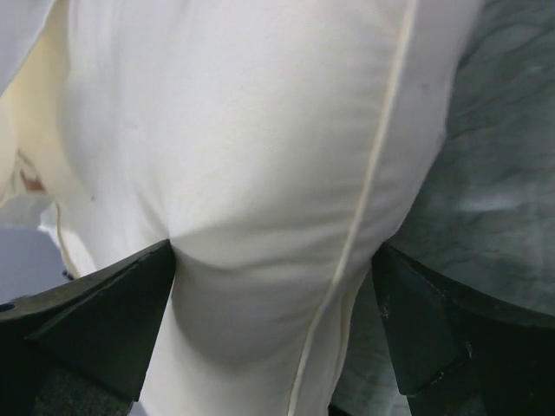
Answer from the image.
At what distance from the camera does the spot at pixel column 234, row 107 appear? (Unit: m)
Approximately 0.108 m
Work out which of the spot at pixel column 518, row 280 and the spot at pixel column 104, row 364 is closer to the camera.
The spot at pixel column 104, row 364
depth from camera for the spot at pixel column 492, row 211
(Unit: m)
Approximately 0.127 m
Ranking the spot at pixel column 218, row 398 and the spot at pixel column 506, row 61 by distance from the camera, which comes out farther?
The spot at pixel column 218, row 398
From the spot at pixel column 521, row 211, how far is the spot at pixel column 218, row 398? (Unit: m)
Approximately 0.137 m
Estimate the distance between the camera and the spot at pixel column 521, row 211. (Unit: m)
Approximately 0.120 m
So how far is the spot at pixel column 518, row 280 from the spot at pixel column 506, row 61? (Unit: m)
Approximately 0.079 m
